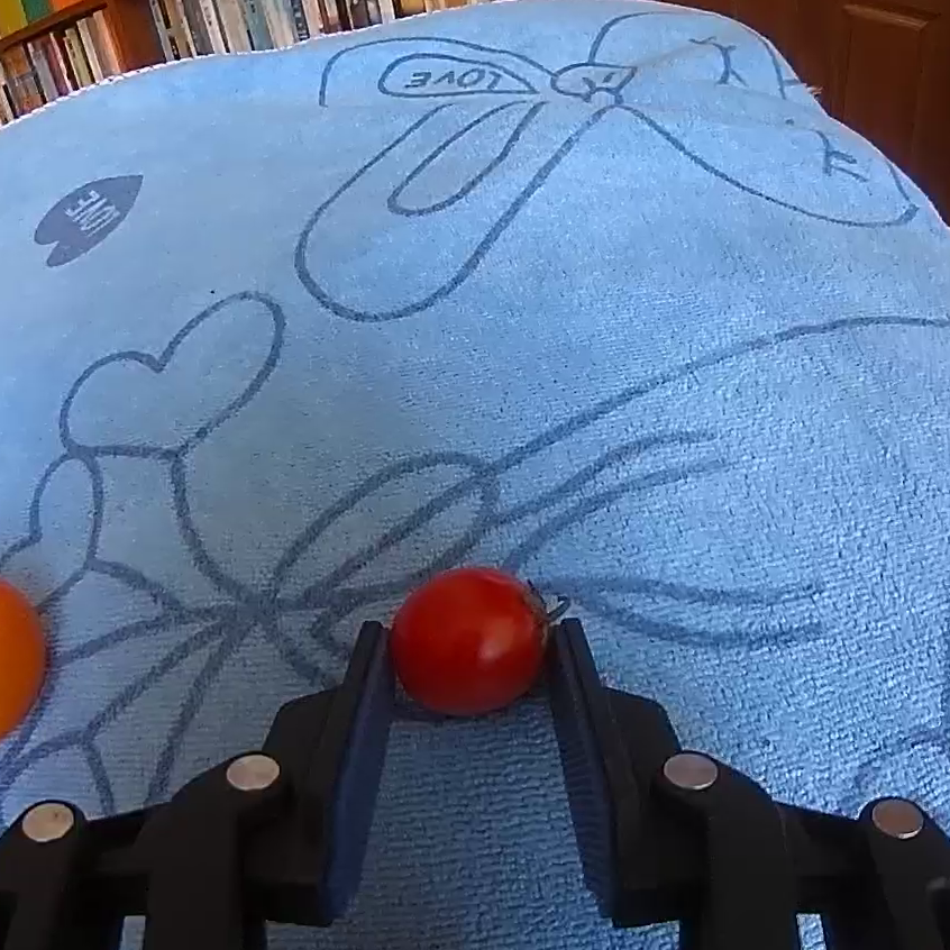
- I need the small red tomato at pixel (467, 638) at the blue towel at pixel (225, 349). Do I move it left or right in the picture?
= left
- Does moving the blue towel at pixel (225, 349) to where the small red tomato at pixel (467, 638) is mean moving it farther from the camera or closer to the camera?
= closer
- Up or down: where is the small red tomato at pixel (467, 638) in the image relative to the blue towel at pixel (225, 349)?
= down
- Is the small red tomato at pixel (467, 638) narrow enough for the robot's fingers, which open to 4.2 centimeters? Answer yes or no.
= yes
